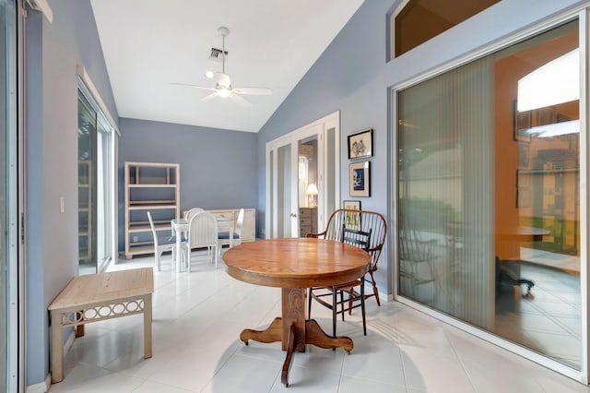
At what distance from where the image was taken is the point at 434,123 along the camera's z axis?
2.47 metres

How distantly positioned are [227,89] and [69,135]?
1618 mm

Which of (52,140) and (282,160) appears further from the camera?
(282,160)

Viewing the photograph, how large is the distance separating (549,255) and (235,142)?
5519 mm

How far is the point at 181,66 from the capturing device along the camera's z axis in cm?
379

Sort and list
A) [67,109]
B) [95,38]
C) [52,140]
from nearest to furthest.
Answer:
1. [52,140]
2. [67,109]
3. [95,38]

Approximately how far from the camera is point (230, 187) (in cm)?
606

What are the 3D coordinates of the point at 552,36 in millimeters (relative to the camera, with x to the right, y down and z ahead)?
(1649, -1024, 1740)

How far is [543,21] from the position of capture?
173cm

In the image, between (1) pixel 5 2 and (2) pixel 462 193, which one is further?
(2) pixel 462 193

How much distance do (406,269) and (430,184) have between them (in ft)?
2.99

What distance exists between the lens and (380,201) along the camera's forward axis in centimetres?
292

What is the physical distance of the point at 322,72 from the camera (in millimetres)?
3924

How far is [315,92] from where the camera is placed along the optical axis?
408 cm

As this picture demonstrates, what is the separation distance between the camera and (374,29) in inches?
116

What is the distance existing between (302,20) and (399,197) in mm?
2372

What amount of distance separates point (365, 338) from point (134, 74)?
4.40m

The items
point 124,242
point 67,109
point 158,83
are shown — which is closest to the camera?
point 67,109

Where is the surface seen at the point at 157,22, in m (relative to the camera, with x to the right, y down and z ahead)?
(-1.53, -1.93, 3.02)

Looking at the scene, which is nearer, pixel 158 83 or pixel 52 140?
pixel 52 140

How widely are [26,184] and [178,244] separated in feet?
8.19

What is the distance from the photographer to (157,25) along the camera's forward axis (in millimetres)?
3057

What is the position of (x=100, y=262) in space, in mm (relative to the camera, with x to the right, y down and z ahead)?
(-2810, 955, 3938)
